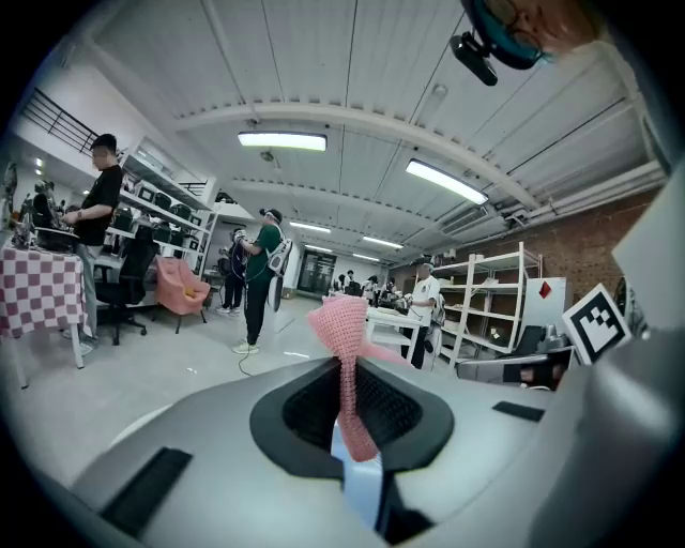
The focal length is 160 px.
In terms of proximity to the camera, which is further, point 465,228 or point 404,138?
point 465,228

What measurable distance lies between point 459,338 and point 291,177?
4284 mm

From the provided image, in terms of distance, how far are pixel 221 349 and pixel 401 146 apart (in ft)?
10.739

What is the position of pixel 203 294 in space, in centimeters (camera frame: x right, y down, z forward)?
(-194.2, 25.2, 180.0)

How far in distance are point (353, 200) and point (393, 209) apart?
0.865 metres

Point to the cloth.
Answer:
(346, 332)

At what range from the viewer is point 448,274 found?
3.463 metres

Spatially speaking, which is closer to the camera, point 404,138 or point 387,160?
point 404,138

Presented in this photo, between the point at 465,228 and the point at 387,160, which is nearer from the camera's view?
the point at 387,160

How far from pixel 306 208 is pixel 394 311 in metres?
3.522

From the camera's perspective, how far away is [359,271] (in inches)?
203.55

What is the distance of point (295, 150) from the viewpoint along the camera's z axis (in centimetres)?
210.8

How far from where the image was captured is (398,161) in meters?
1.994

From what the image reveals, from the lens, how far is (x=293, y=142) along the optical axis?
5.159 feet

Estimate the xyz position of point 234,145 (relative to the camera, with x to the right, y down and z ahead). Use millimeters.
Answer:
(-1869, -2228, 1967)

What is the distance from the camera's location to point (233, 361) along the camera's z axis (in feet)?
4.334

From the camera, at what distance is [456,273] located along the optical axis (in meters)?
3.212

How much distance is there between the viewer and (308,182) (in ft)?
9.733
